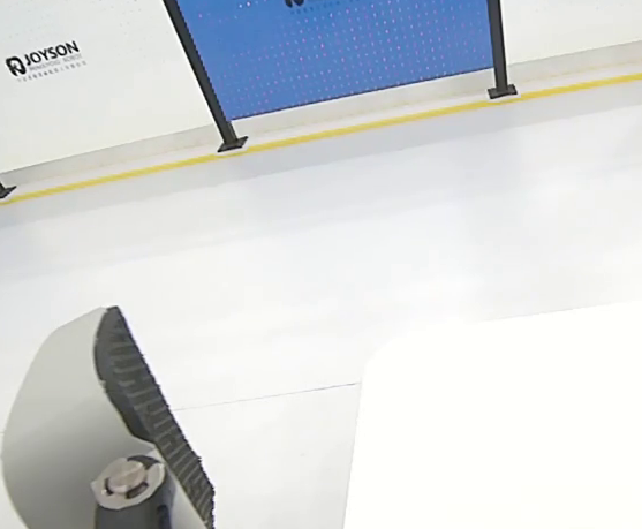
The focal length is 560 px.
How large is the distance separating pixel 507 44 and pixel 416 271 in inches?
60.09

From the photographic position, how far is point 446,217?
2016 mm

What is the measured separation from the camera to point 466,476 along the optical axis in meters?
0.360

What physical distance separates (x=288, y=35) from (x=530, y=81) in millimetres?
1227

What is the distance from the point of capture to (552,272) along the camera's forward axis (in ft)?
5.300

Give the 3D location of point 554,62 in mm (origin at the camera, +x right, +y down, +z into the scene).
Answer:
(1203, -1056, 2811)

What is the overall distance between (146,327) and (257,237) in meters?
0.551

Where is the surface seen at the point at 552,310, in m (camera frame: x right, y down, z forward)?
(0.657, 0.126, 1.495)

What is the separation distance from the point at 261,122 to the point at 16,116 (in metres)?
1.310

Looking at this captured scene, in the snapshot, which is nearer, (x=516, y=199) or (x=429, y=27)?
(x=516, y=199)

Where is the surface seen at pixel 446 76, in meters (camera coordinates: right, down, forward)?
(0.644, -0.965, 2.886)

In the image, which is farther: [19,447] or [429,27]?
[429,27]

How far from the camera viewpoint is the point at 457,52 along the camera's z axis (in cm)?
279.7

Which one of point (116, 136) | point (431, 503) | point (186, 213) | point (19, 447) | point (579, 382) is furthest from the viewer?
point (116, 136)

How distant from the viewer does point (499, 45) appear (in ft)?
8.836

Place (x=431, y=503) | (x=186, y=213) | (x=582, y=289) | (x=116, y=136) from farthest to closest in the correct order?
(x=116, y=136) > (x=186, y=213) > (x=582, y=289) > (x=431, y=503)

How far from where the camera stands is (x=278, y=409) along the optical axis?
4.996 feet

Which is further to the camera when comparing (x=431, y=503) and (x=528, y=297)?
(x=528, y=297)

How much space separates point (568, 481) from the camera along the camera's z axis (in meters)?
0.333

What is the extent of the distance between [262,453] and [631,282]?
3.730ft

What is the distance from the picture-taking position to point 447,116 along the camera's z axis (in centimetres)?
270.4

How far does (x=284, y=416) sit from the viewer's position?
150.2 centimetres

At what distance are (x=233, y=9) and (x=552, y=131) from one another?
1651 millimetres
